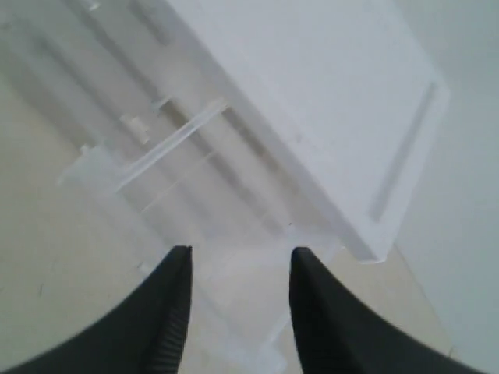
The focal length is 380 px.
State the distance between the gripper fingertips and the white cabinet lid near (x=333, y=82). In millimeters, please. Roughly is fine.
199
